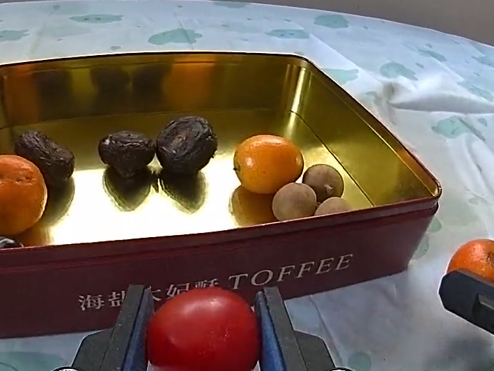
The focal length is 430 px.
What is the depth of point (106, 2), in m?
0.56
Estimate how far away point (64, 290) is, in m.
0.15
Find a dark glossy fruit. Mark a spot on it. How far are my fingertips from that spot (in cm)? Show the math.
Where the fingertips would meet: at (200, 298), depth ≈ 13.1 cm
Dark glossy fruit: at (185, 144), depth ≈ 24.7 cm
Forward = object depth − fingertip depth = 24.7 − 13.1 = 11.6 cm
Right of the fingertips ≈ -0.9 cm
Down from the fingertips ≈ -5.9 cm
Straight-line distance = √(forward² + right² + down²) = √(11.6² + (-0.9)² + (-5.9)²) = 13.0 cm
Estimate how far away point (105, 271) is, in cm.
15.0
